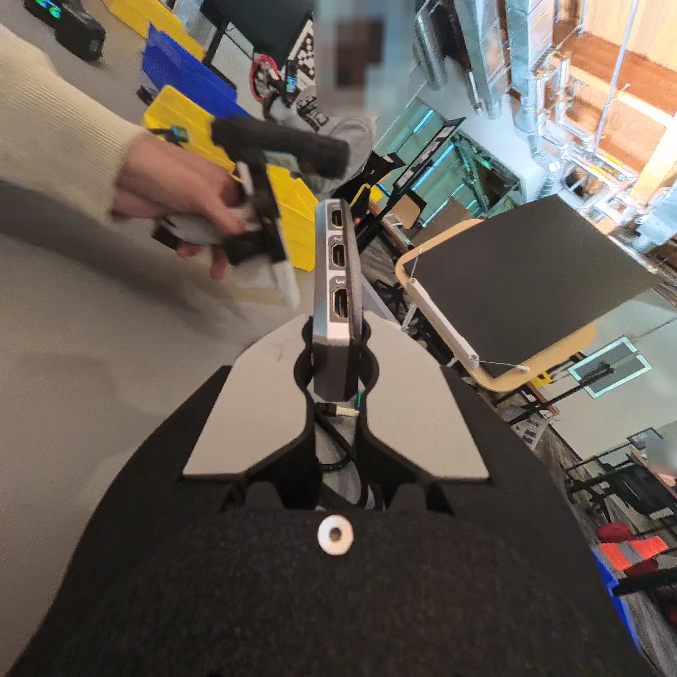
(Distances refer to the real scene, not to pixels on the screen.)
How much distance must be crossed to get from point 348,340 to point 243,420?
0.04 meters

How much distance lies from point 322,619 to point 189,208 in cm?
27.8

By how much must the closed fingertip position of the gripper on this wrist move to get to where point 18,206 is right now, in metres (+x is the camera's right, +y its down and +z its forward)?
(-0.274, -0.103, 0.100)

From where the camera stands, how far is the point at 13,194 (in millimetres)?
248

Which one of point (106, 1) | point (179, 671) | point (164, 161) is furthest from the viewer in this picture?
point (106, 1)

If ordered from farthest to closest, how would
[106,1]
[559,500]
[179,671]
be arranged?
[106,1], [559,500], [179,671]

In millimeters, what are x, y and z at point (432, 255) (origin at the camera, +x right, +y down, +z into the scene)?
(199, -175, 598)

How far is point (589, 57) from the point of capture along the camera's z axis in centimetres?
318.7

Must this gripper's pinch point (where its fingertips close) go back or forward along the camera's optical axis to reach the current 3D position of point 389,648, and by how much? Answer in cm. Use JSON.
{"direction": "back", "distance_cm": 10.5}

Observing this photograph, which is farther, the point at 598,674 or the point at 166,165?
the point at 166,165

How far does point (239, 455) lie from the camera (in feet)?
0.22

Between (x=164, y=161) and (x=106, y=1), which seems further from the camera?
(x=106, y=1)

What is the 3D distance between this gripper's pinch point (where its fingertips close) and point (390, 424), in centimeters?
7.7

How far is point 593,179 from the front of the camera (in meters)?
4.40

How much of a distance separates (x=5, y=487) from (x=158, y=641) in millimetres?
178

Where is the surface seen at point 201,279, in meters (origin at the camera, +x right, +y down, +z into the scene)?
(-0.168, -0.073, 0.347)

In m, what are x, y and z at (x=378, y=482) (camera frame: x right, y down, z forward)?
(0.010, 0.038, 0.074)

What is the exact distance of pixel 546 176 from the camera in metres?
4.46

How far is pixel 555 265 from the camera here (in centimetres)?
56.9

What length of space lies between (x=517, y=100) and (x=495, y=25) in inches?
59.34

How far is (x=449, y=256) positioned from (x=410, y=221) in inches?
99.08

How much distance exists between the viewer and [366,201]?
159.9 cm

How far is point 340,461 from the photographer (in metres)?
0.30

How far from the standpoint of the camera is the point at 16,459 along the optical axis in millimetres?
150

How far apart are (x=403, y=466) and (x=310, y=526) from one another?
0.081 ft

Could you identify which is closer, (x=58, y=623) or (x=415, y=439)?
(x=58, y=623)

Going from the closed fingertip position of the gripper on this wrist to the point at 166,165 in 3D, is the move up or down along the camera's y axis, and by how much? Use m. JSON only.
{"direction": "up", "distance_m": 0.123}
